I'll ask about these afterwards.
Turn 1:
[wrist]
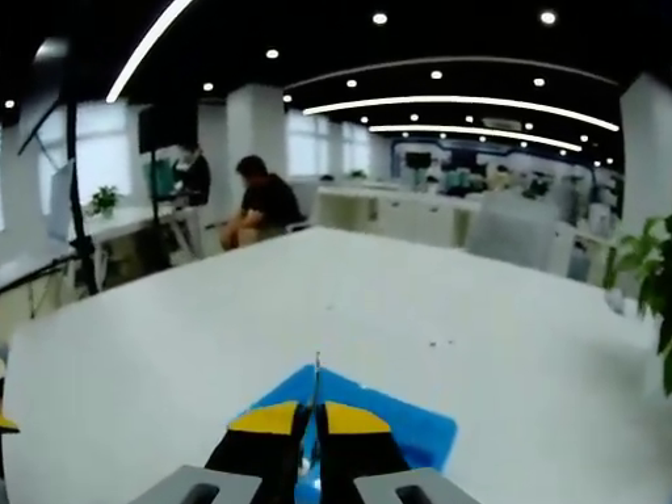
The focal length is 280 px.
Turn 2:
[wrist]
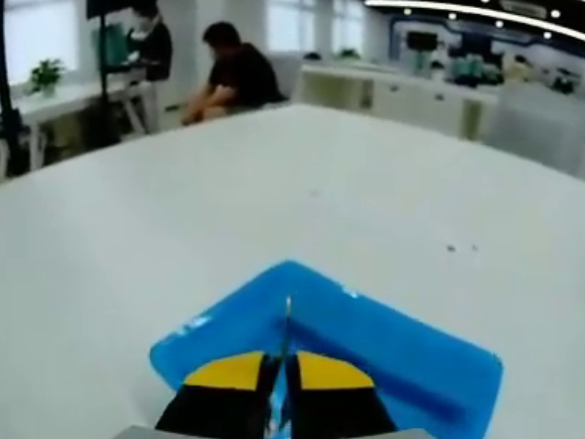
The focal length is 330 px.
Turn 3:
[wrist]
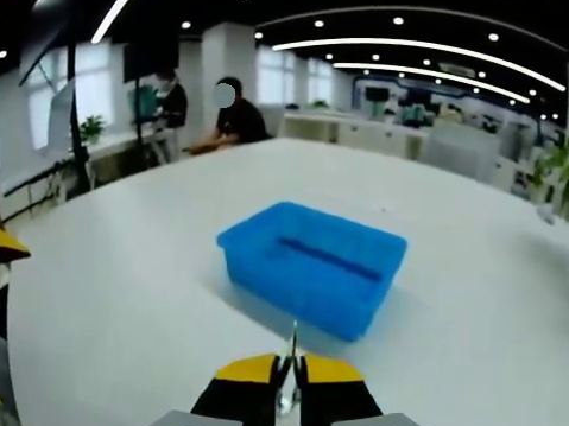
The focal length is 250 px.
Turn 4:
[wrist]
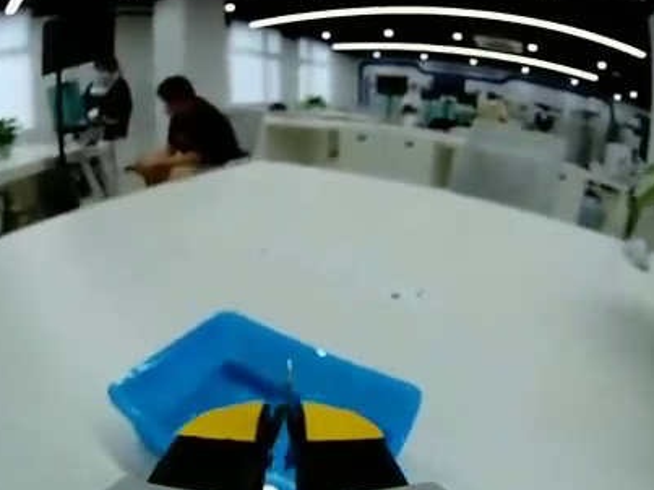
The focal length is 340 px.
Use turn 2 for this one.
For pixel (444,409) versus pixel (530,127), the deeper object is pixel (530,127).
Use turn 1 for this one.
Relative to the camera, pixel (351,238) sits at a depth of 3 ft.
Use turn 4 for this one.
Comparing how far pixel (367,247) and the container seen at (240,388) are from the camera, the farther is pixel (367,247).
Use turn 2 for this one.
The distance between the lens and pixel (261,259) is 1 ft.
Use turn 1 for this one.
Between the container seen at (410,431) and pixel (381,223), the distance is 9 ft.
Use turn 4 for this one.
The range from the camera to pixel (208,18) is 11 ft.
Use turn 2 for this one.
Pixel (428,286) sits 1 ft from the camera.
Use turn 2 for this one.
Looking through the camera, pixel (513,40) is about 12 ft away.
